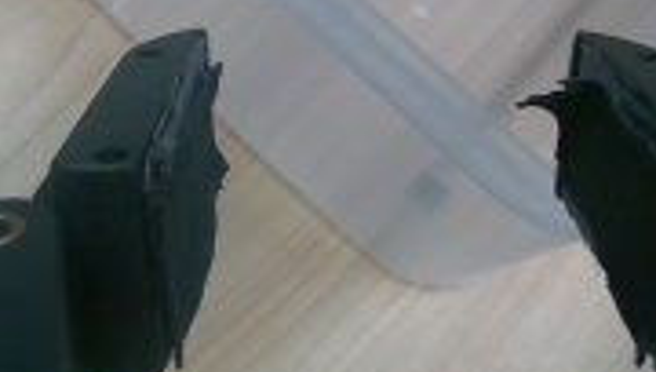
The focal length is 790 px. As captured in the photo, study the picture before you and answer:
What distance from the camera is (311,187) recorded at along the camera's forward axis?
236mm

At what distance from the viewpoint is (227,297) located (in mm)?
224

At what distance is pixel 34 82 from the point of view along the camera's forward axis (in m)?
0.229

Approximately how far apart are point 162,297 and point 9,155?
0.518ft

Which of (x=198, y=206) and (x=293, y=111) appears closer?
(x=198, y=206)

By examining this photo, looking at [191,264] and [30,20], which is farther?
[30,20]

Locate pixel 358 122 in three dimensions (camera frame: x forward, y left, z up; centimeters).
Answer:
(24.2, -0.9, 2.0)

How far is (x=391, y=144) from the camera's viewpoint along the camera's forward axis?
240 millimetres

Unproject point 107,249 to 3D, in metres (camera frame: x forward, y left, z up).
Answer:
(0.080, 0.022, -0.006)

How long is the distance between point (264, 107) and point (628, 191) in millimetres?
159

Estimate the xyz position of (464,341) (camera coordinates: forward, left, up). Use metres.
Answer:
(0.235, -0.040, -0.044)

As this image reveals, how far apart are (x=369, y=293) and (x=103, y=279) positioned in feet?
0.515

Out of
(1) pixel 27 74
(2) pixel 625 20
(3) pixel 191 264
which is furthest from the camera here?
(2) pixel 625 20

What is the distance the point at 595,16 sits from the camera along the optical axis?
27.7cm

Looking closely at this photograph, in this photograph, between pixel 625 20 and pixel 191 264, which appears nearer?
pixel 191 264

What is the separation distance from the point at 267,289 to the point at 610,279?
0.457 ft

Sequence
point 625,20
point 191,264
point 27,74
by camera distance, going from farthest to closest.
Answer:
point 625,20, point 27,74, point 191,264

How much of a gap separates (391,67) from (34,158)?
0.416ft

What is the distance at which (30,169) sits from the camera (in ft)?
0.728

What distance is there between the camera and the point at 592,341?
0.244 meters

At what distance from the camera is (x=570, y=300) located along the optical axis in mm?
246

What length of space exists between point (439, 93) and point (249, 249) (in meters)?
0.106

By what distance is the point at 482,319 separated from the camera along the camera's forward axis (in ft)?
0.781
